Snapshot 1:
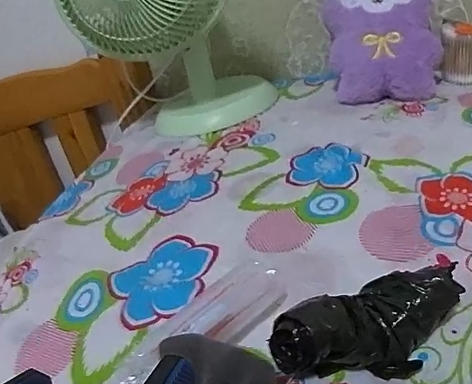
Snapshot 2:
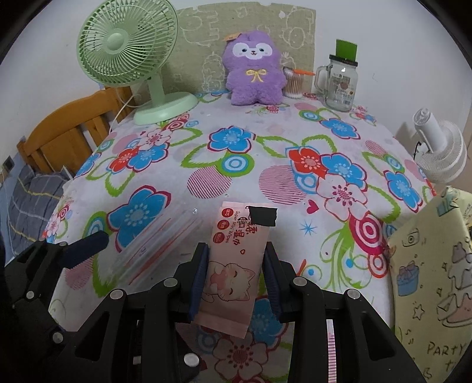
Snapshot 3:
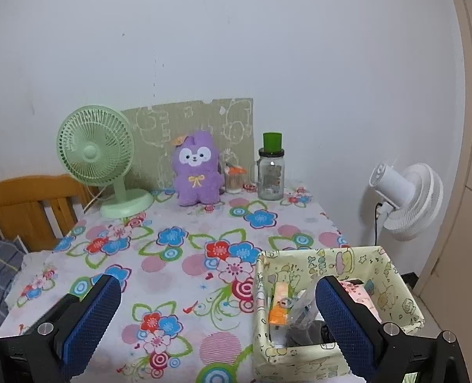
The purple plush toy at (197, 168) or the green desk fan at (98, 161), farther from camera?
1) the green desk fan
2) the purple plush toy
2

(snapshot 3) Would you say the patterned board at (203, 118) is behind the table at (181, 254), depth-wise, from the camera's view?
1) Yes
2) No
1

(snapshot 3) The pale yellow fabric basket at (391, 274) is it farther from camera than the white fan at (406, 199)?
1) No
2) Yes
1

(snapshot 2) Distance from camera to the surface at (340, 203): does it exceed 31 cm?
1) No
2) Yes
1

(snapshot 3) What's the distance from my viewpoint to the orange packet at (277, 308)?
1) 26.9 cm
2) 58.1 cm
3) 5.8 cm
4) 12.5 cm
1

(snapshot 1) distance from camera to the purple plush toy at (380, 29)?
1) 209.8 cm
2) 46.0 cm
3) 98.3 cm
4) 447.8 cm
2

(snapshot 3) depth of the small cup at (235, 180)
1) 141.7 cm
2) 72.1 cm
2

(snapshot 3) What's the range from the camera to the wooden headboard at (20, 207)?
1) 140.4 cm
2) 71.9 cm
2

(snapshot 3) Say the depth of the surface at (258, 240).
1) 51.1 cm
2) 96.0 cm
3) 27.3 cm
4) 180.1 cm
1

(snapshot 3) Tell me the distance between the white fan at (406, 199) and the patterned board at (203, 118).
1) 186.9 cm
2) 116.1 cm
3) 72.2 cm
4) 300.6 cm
3

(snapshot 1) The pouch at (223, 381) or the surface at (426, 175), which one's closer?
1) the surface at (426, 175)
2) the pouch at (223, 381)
2

